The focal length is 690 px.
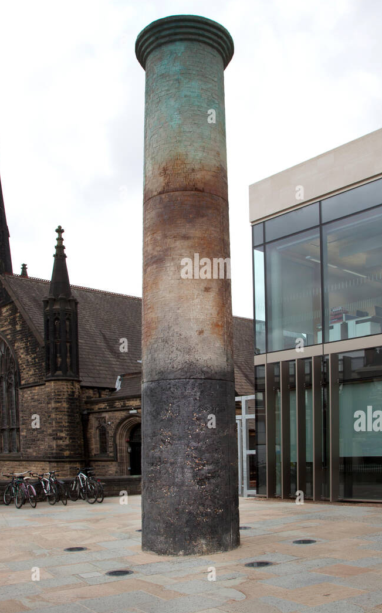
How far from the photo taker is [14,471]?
108 feet

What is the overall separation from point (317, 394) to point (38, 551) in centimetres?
805

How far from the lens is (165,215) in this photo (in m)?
9.48

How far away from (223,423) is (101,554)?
251cm

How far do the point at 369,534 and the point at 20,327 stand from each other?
84.1 ft

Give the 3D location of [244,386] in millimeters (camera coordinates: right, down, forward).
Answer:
(2591, 3824, 33024)

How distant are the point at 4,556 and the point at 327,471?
27.6 ft

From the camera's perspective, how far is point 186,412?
9050mm

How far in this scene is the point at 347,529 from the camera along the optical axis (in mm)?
11135

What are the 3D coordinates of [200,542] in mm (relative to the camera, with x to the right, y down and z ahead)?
(122, 3045, 8919)

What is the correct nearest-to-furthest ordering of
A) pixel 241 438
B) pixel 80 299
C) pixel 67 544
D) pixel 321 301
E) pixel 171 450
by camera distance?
pixel 171 450 < pixel 67 544 < pixel 321 301 < pixel 241 438 < pixel 80 299

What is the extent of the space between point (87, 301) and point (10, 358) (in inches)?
239

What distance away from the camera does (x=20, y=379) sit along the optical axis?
3310 cm

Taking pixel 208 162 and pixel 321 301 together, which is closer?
pixel 208 162

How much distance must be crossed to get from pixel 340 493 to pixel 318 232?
613cm

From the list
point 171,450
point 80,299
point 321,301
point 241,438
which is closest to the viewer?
point 171,450

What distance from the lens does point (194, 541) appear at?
891 cm

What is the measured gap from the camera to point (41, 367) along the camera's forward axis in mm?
31266

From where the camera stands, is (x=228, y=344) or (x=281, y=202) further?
(x=281, y=202)

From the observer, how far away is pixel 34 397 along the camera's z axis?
3160cm

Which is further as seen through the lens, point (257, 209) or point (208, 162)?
point (257, 209)

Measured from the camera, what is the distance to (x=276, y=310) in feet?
57.4

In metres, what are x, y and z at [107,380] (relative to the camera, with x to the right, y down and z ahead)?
(-3.89, 3.43, 32.19)
